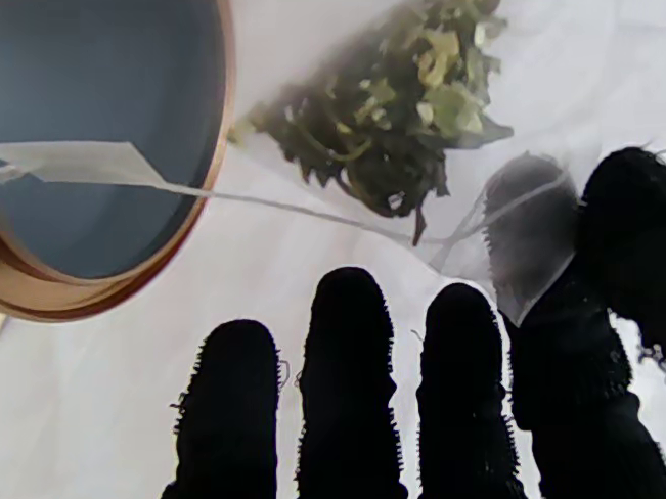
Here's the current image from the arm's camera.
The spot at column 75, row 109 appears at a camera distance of 0.117 metres.
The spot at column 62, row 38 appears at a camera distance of 0.111 metres.
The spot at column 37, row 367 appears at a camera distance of 0.350 metres.
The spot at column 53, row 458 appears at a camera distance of 0.321 metres.
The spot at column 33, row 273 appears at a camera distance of 0.115 metres.
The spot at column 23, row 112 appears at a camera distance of 0.106 metres.
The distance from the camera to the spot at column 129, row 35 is 0.127 metres.
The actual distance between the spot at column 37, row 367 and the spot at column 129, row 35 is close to 0.277 metres.
